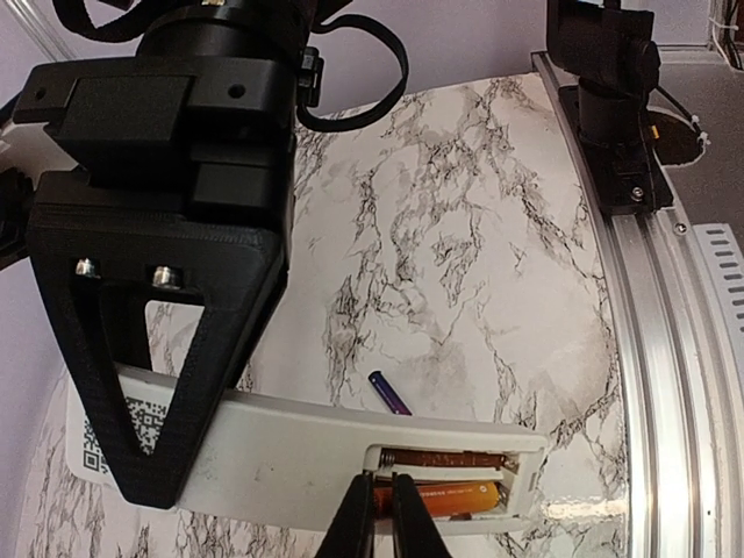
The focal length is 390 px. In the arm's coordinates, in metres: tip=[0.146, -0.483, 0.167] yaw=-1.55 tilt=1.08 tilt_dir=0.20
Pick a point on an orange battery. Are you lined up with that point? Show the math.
Orange battery: at (445, 500)
Where the gripper would land if lowered straight down: (467, 514)
Offset right in the image ≈ 0.013 m (measured in the arm's xy plane; from this camera angle, the point appears left of the landing spot)
Offset up in the image ≈ -0.001 m
Image right, in the arm's axes = (cos(yaw), sin(yaw)) = (cos(-1.55), sin(-1.55)) = (0.021, -1.000)
Image up, in the arm's axes = (-sin(yaw), cos(yaw)) = (1.000, 0.021)
Move = offset right · image right + offset up · image up = 0.013 · (0.021, -1.000) + (-0.001) · (1.000, 0.021) = (-0.001, -0.013) m
New position = tip + move = (0.146, -0.483) + (-0.001, -0.013) = (0.145, -0.496) m
Length of the move = √((-0.001)² + (-0.013)²) = 0.013 m
Lined up (within 0.02 m)? 0.013 < 0.02, so yes
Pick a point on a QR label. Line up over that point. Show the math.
QR label: at (148, 415)
Where the gripper would land if lowered straight down: (467, 514)
Offset right in the image ≈ -0.054 m
Offset up in the image ≈ 0.013 m
Image right, in the arm's axes = (cos(yaw), sin(yaw)) = (cos(-1.55), sin(-1.55)) = (0.021, -1.000)
Image up, in the arm's axes = (-sin(yaw), cos(yaw)) = (1.000, 0.021)
Move = offset right · image right + offset up · image up = -0.054 · (0.021, -1.000) + 0.013 · (1.000, 0.021) = (0.012, 0.054) m
New position = tip + move = (0.146, -0.483) + (0.012, 0.054) = (0.158, -0.429) m
Length of the move = √(0.012² + 0.054²) = 0.055 m
Lined up already (within 0.02 m)? 0.055 ≥ 0.02, so no
